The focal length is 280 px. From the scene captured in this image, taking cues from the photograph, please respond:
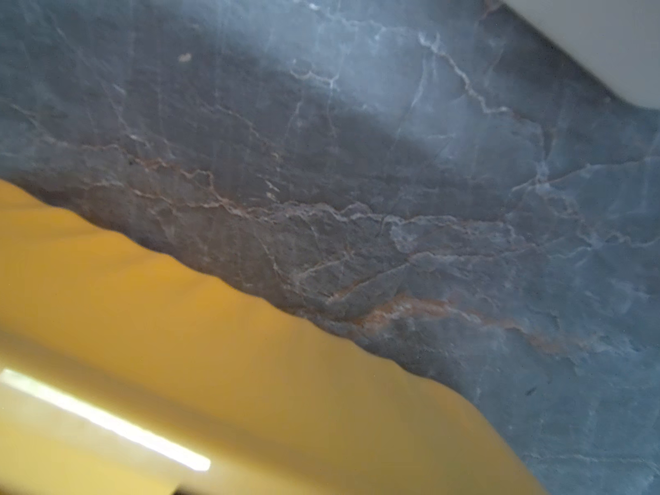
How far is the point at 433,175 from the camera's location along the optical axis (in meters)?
0.090

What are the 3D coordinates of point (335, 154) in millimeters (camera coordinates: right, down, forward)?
(1, -28, 88)

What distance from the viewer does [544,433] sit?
0.110 meters

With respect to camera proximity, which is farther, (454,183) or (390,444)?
(454,183)

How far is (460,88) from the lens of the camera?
85 millimetres

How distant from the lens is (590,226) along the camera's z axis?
95 millimetres

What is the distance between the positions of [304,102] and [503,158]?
0.066m

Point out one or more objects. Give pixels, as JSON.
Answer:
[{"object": "white lidded case", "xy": [639, 43]}]

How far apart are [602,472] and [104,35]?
22.8cm

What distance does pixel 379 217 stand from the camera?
9.2 cm

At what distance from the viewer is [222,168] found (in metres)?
0.087

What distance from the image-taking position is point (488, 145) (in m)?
0.089

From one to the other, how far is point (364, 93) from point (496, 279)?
2.87 inches

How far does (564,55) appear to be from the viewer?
84mm

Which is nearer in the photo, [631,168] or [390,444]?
[390,444]

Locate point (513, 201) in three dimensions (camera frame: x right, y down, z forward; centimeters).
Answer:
(6.0, -1.4, 9.2)
